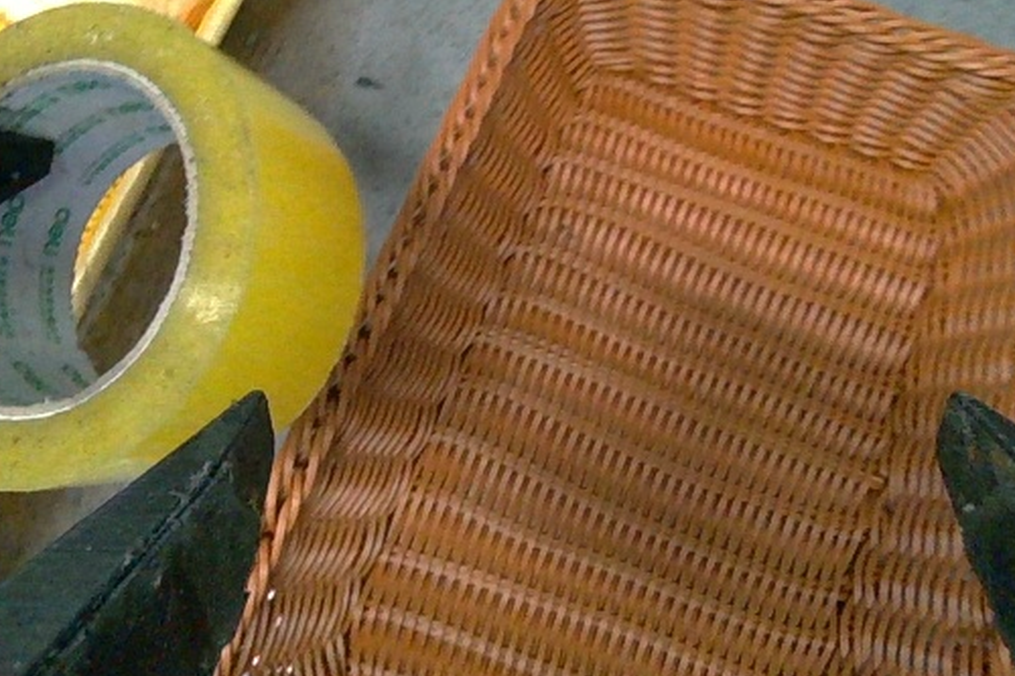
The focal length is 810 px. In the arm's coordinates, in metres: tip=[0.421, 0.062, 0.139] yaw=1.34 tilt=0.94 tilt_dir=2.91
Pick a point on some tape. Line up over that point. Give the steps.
Tape: at (258, 244)
Where the gripper would land: (537, 529)
Gap right in the picture ≈ -0.063 m
Gap up in the picture ≈ 0.045 m
Picture right, in the arm's axes = (cos(yaw), sin(yaw)) = (cos(1.34), sin(1.34)) = (0.229, 0.973)
Picture up, in the arm's axes = (-sin(yaw), cos(yaw)) = (-0.973, 0.229)
Move = gap right · picture right + gap up · picture up = -0.063 · (0.229, 0.973) + 0.045 · (-0.973, 0.229) = (-0.058, -0.051) m
Goal = tip + move = (0.421, 0.062) + (-0.058, -0.051) = (0.363, 0.011) m
Distance to move = √((-0.058)² + (-0.051)²) = 0.077 m
Lined up before moving (within 0.02 m)? 0.077 ≥ 0.02, so no
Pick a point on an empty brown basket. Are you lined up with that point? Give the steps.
Empty brown basket: at (685, 305)
Where the gripper would land: (537, 529)
Gap right in the picture ≈ 0.060 m
Gap up in the picture ≈ 0.088 m
Picture right, in the arm's axes = (cos(yaw), sin(yaw)) = (cos(1.34), sin(1.34)) = (0.229, 0.973)
Picture up, in the arm's axes = (-sin(yaw), cos(yaw)) = (-0.973, 0.229)
Move = gap right · picture right + gap up · picture up = 0.060 · (0.229, 0.973) + 0.088 · (-0.973, 0.229) = (-0.072, 0.079) m
Goal = tip + move = (0.421, 0.062) + (-0.072, 0.079) = (0.349, 0.141) m
Distance to move = √((-0.072)² + 0.079²) = 0.107 m
Lined up (within 0.02 m)? 0.107 ≥ 0.02, so no
